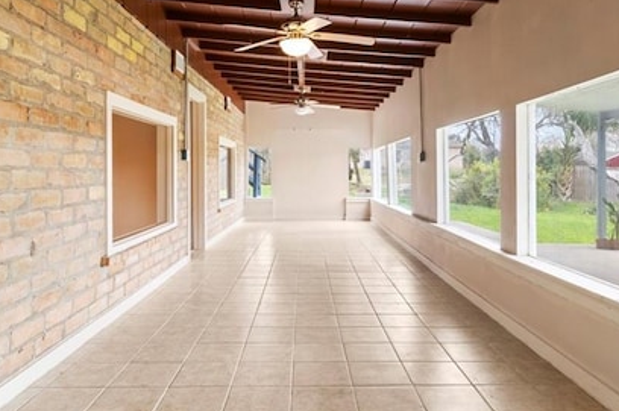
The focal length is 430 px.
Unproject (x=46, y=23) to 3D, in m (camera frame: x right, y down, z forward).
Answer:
(-1.65, -1.15, 2.60)

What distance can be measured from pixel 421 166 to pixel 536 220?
2.96m

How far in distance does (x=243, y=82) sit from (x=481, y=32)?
5.54 m

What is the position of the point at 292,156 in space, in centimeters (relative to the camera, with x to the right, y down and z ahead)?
(-45, -130, 1111)

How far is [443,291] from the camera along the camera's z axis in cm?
466

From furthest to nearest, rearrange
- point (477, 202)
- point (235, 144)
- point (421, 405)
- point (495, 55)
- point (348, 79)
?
1. point (235, 144)
2. point (348, 79)
3. point (477, 202)
4. point (495, 55)
5. point (421, 405)

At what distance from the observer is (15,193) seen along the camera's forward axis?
7.97 feet

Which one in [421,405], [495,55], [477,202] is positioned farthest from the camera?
[477,202]

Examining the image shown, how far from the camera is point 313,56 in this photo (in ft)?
14.5

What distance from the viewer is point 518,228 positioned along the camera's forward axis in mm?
3540

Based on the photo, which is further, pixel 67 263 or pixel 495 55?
pixel 495 55

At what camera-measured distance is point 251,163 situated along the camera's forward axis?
443 inches

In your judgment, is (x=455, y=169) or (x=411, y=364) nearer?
(x=411, y=364)

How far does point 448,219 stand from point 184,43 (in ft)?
13.6

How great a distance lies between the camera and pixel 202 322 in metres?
3.78

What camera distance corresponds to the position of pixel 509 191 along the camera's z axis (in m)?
3.64

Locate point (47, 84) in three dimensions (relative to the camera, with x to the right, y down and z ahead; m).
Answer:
(-1.65, -0.77, 2.65)

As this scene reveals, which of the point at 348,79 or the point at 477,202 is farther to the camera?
the point at 348,79

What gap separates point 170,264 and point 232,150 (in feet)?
15.9

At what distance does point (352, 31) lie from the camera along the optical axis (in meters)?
4.91

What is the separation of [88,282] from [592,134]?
3.72 meters

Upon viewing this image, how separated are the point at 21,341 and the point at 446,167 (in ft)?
15.5

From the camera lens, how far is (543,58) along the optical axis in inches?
118
